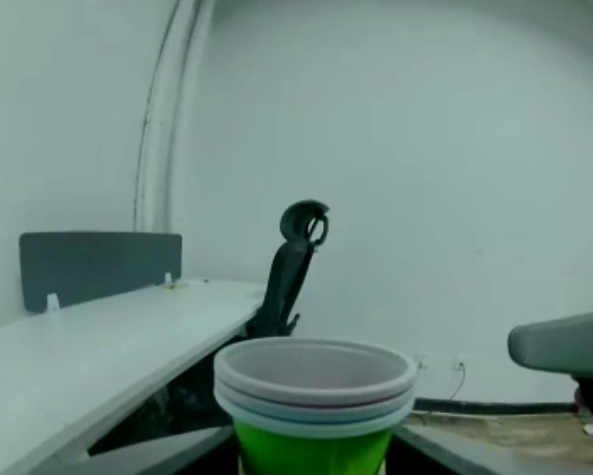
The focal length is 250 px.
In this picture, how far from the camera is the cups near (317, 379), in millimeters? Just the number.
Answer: 92
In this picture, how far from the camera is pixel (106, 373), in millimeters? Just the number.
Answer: 356
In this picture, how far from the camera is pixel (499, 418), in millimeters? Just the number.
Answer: 1114
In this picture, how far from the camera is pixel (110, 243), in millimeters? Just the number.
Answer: 895
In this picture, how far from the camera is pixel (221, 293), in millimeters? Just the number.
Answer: 1088
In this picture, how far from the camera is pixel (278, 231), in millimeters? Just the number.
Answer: 1463
